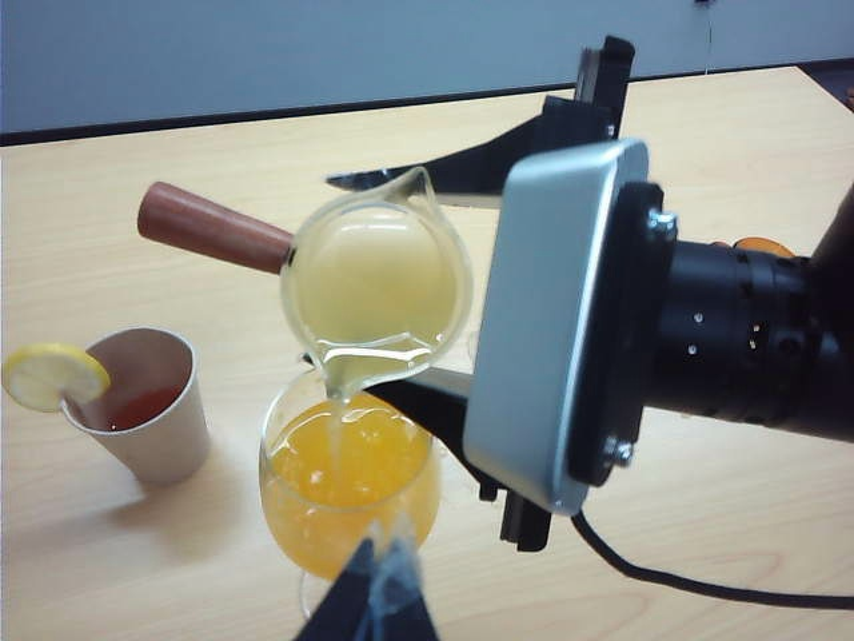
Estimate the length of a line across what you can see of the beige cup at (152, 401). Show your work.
True span ~ 10.2 cm
Opposite edges: (88, 348), (209, 449)
Span in pixels = sqrt((209 - 88)**2 + (449 - 348)**2) = 158 px
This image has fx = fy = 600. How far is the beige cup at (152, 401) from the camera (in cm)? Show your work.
Depth = focal length * true span / span in pixels = 600 * 10.2 / 158 = 38.7 cm
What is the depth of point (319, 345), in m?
0.198
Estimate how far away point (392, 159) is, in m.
0.662
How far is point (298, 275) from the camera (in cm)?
19.4
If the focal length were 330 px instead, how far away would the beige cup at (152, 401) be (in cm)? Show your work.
Depth = focal length * true span / span in pixels = 330 * 10.2 / 158 = 21.3 cm
